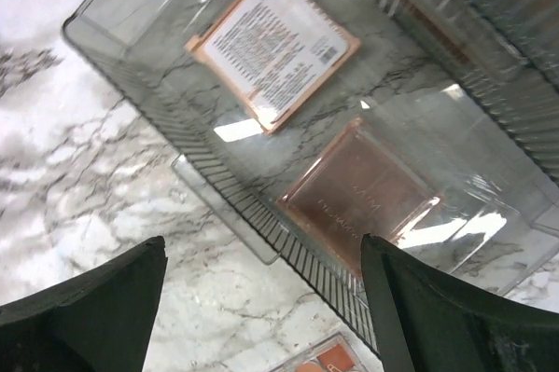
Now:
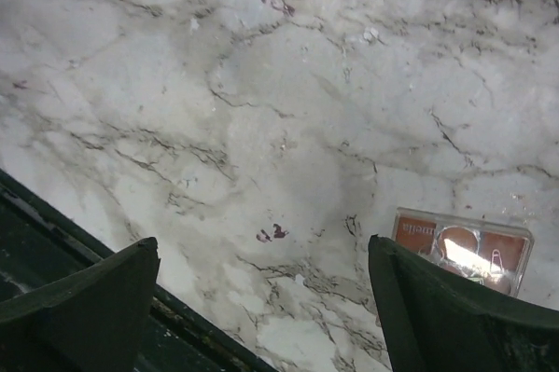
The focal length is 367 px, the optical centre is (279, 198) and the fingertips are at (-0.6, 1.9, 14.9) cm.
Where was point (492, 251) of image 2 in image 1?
[328, 367]
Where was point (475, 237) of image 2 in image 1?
[314, 363]
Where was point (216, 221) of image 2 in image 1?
out of view
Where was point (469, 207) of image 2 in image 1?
[297, 344]
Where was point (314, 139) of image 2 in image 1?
out of view
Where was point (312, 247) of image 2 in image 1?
out of view
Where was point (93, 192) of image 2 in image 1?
out of view
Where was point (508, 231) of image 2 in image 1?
[326, 345]
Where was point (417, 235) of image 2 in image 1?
out of view
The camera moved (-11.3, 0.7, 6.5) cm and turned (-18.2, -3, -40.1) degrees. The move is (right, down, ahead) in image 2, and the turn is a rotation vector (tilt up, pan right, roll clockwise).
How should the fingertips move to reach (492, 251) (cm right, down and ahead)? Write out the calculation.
Same point in image 1: (328, 367)
Lens distortion: small
With the camera's turn undone = (328, 367) rotated by (18.2, 3, 40.1) degrees = (268, 247)
Parallax in x = 268 - 492 = -224 px
Pixels from centre = 268 - 279 = -11 px
Depth = (focal length × move right - pixels from centre × move ahead) / parallax = (367 × (-11.3) - (-11) × 6.5) / (-224) = (-4147.1 - (-71.5)) / (-224) = -4075.6 / (-224) = 18.2 cm
Right of the camera ≈ 10.7 cm
Down from the camera ≈ 2.7 cm
Offset = (right, down, depth) - fingertips = (10.7, 2.7, 18.2) - (-0.6, 1.9, 14.9) = (11.3, 0.8, 3.3) cm
Would closing now pinch that exact spot? no
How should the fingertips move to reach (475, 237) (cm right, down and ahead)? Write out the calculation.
Same point in image 1: (314, 363)
Lens distortion: small
With the camera's turn undone = (314, 363) rotated by (18.2, 3, 40.1) degrees = (261, 236)
Parallax in x = 261 - 475 = -214 px
Pixels from centre = 261 - 279 = -18 px
Depth = (focal length × move right - pixels from centre × move ahead) / parallax = (367 × (-11.3) - (-18) × 6.5) / (-214) = (-4147.1 - (-117)) / (-214) = -4030.1 / (-214) = 18.8 cm
Right of the camera ≈ 10.2 cm
Down from the camera ≈ 2.0 cm
Offset = (right, down, depth) - fingertips = (10.2, 2.0, 18.8) - (-0.6, 1.9, 14.9) = (10.8, 0.1, 3.9) cm
Would closing now pinch that exact spot? no
